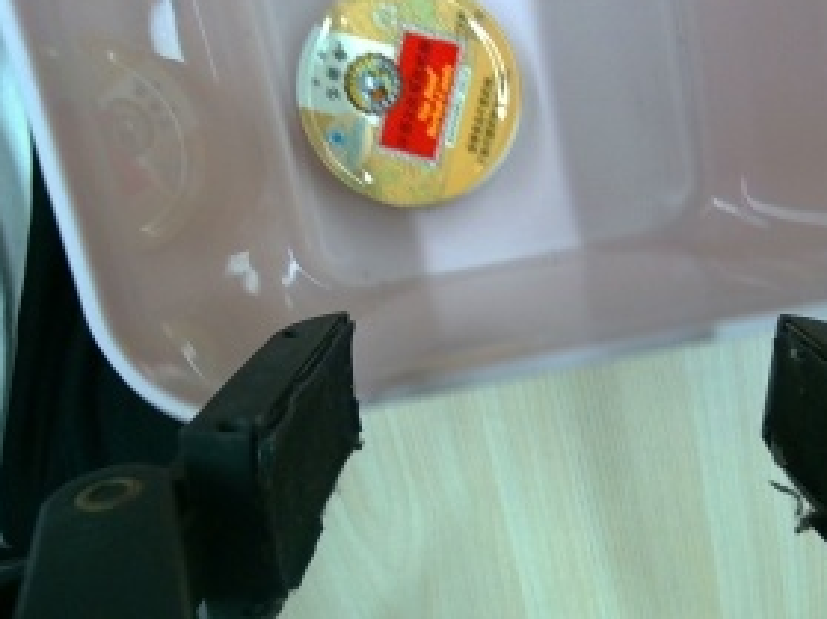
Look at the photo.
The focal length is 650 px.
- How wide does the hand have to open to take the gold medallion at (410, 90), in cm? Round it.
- The gold medallion at (410, 90): about 7 cm.
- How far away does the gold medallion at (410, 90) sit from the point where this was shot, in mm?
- 199 mm from the camera.
